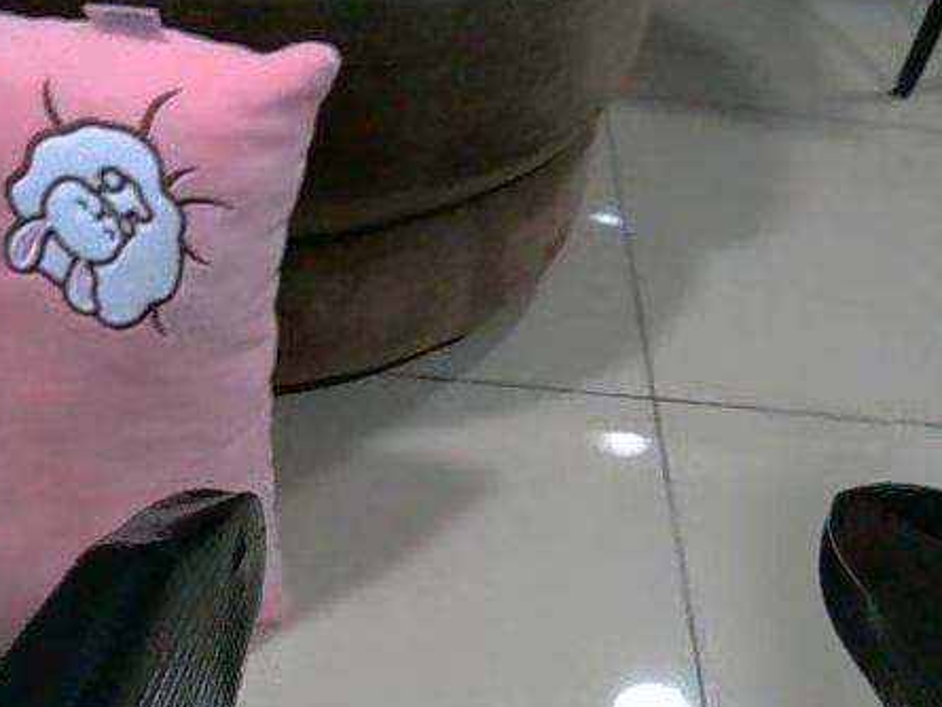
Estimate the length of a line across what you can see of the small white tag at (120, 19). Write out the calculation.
Real size ≈ 3.1 cm
Endpoints: (87, 17), (162, 23)
Size in pixels = √((162 − 87)² + (23 − 17)²) = 75 px
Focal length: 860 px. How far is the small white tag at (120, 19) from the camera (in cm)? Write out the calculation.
Distance from the camera = focal length × real size ÷ size in pixels = 860 × 3.1 ÷ 75 = 35.5 cm
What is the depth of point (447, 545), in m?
0.65
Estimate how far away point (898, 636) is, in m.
0.09
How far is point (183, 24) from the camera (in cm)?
41.8
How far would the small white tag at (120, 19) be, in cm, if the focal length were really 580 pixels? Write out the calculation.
Distance from the camera = focal length × real size ÷ size in pixels = 580 × 3.1 ÷ 75 = 24.0 cm
